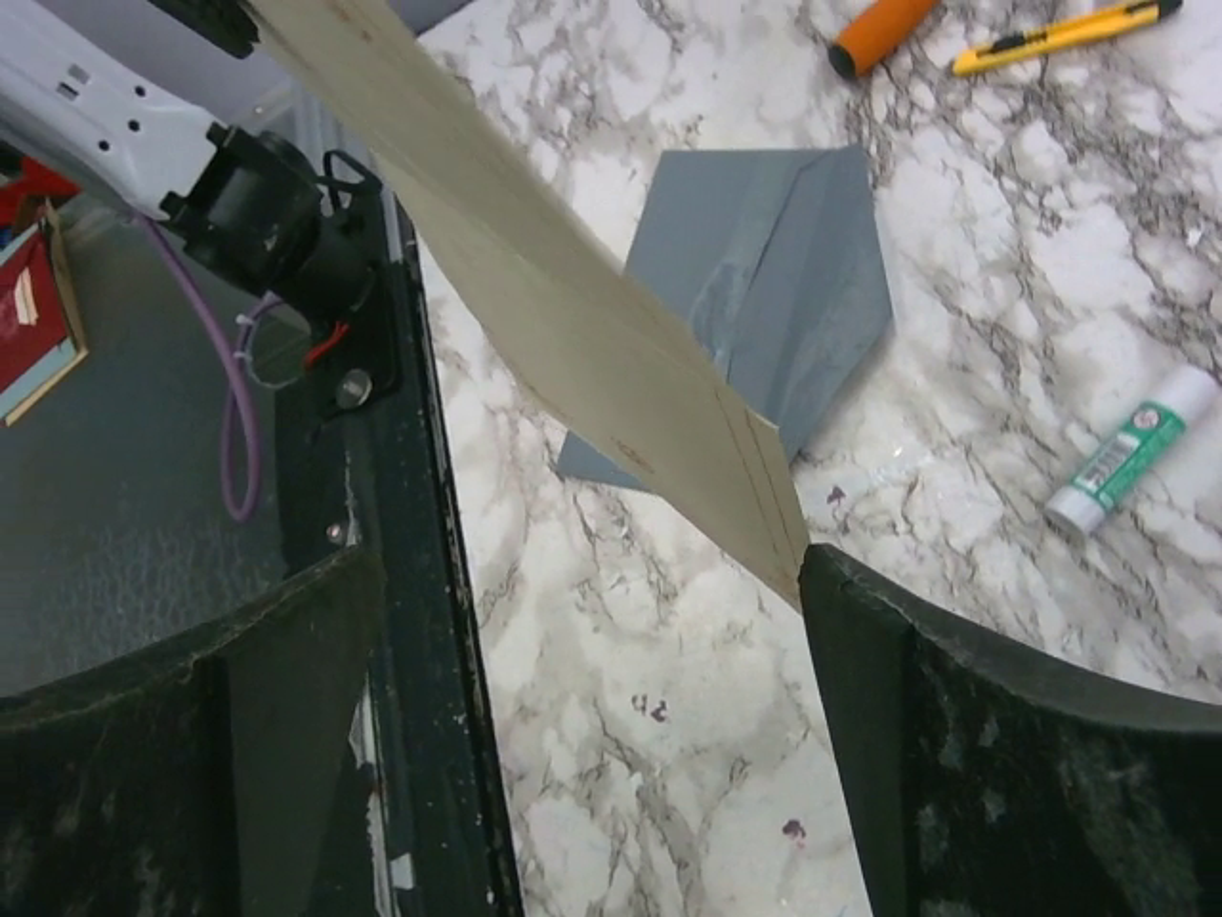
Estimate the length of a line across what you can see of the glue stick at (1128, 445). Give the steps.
Real size ~ 1.8 cm
Edge pixels: (1116, 434), (1151, 467)
Size in pixels = sqrt((1151 - 1116)**2 + (467 - 434)**2) = 48 px
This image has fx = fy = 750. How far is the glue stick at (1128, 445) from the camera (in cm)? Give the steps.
Depth = focal length * real size / size in pixels = 750 * 1.8 / 48 = 28.1 cm
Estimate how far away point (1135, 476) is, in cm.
30.3
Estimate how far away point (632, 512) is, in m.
0.408
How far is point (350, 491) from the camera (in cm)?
49.4
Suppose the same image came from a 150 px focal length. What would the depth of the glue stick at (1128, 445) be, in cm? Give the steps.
Depth = focal length * real size / size in pixels = 150 * 1.8 / 48 = 5.6 cm
